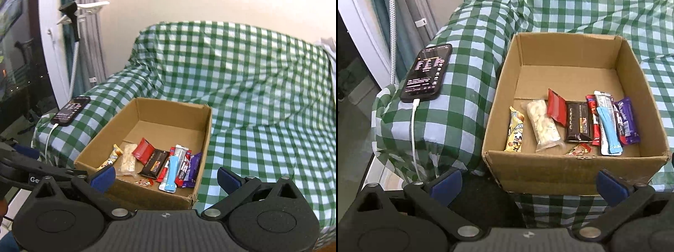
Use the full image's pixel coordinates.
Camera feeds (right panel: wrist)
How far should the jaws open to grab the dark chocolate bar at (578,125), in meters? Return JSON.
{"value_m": 0.053}
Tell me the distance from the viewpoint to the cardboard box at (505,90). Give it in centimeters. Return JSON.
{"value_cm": 42.4}
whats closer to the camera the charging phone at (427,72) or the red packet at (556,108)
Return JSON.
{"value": "charging phone"}
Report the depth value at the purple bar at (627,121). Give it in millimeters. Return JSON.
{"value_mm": 399}
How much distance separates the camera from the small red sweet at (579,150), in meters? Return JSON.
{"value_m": 0.386}
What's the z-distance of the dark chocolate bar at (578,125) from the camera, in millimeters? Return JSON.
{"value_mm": 411}
